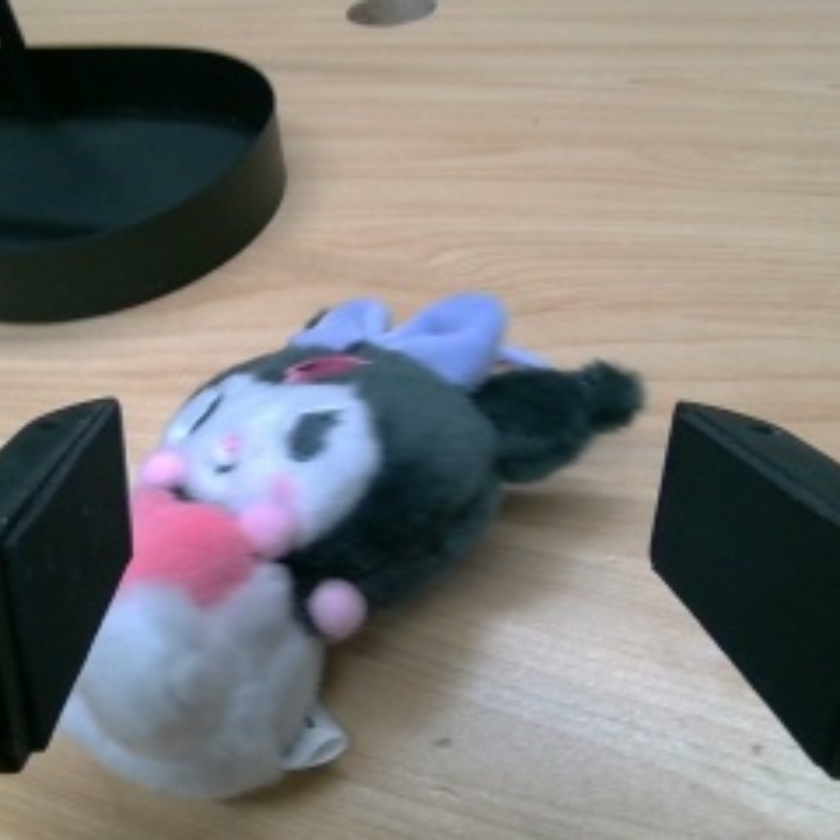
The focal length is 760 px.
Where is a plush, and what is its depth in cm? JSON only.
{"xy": [337, 463], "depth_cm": 13.9}
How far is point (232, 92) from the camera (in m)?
0.323
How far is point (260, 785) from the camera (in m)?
0.145
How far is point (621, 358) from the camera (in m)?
0.212
